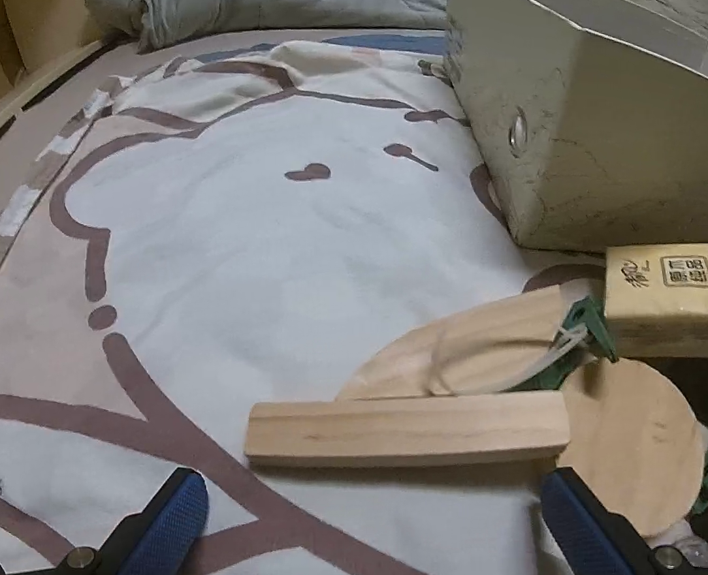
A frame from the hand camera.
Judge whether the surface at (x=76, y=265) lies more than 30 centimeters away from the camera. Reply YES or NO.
NO

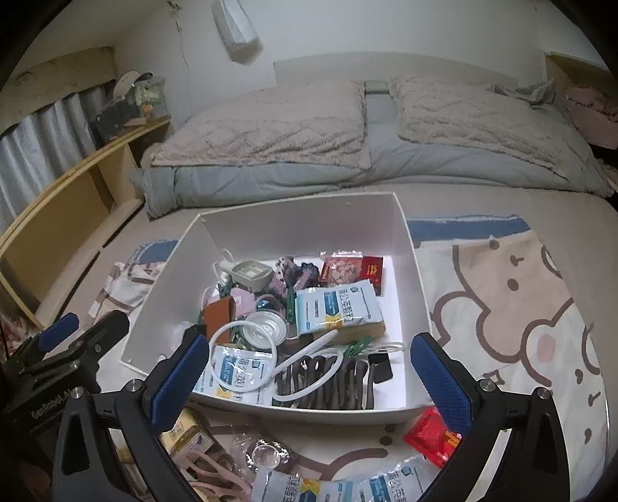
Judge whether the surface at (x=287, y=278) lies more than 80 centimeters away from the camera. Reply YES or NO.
NO

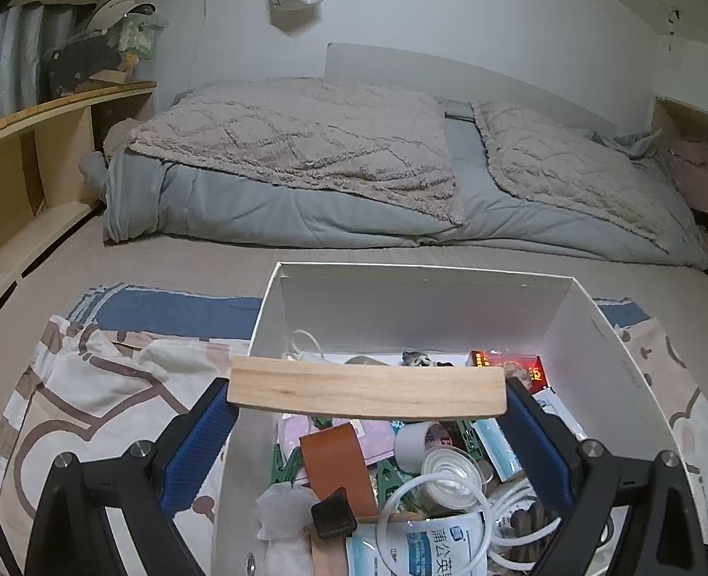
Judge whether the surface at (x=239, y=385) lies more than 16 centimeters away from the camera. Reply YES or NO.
NO

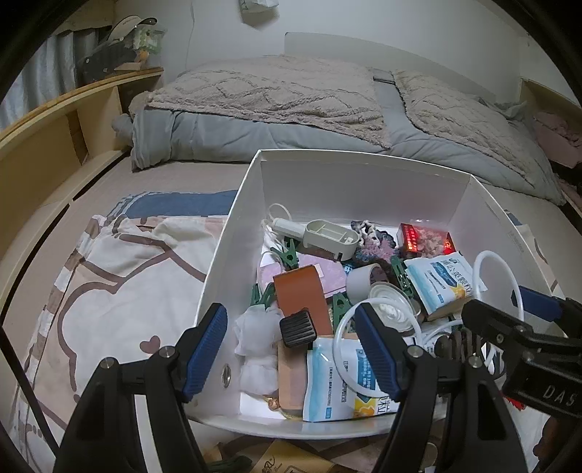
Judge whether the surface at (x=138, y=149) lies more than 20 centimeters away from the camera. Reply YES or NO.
YES

